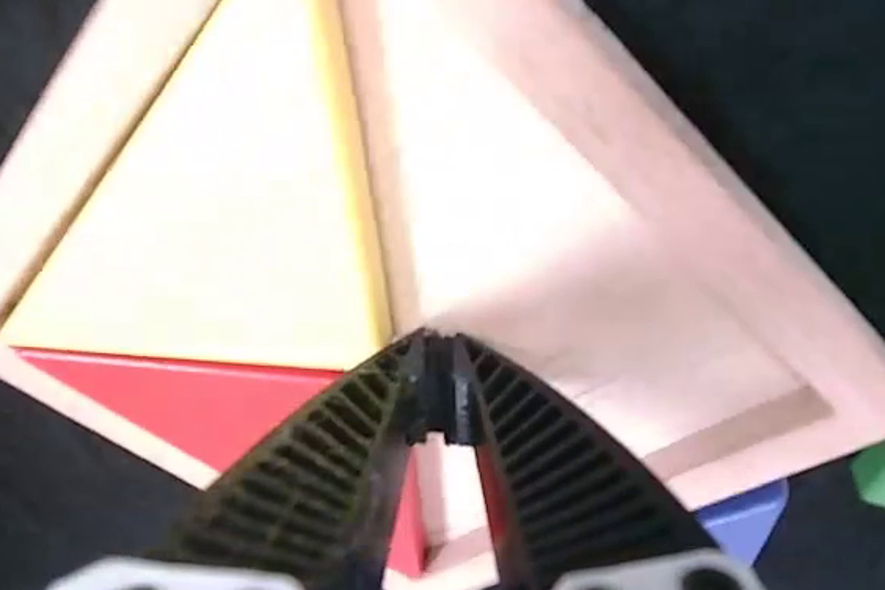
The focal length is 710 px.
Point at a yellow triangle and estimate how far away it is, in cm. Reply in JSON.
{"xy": [223, 244], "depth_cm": 11.4}
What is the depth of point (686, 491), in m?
0.134
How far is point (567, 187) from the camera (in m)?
0.103
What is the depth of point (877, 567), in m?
0.152
